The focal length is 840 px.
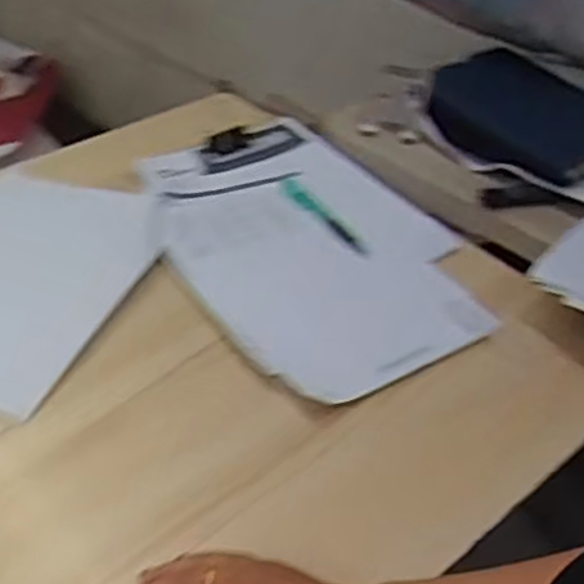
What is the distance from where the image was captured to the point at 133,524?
22.70 inches

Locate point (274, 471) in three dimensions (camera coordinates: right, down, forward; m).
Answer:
(-0.013, 0.136, 0.631)

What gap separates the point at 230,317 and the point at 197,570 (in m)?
0.27

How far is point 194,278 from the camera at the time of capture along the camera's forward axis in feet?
2.52

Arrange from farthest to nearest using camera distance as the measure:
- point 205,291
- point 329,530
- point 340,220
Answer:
point 340,220 > point 205,291 > point 329,530

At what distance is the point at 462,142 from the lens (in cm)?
90.5

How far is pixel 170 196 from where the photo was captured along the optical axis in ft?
2.73

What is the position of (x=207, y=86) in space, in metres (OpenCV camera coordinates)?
(-0.221, -0.535, 2.222)

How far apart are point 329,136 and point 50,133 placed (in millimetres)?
1524

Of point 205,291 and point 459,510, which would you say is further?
point 205,291

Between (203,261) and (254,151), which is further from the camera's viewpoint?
(254,151)

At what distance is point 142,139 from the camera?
3.115ft

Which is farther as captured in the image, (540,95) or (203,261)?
(540,95)

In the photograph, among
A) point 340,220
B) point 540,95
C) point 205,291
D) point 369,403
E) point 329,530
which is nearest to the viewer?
point 329,530

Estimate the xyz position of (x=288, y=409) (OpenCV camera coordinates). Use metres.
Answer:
(-0.003, 0.095, 0.670)

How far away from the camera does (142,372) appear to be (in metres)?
0.68

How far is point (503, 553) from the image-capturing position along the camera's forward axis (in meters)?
0.60

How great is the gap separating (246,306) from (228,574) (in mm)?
291

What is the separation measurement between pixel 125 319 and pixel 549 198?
0.44 m

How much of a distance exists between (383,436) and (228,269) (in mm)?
226

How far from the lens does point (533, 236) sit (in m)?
0.84

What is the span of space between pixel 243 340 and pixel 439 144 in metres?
0.34

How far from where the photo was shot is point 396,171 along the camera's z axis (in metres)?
0.91
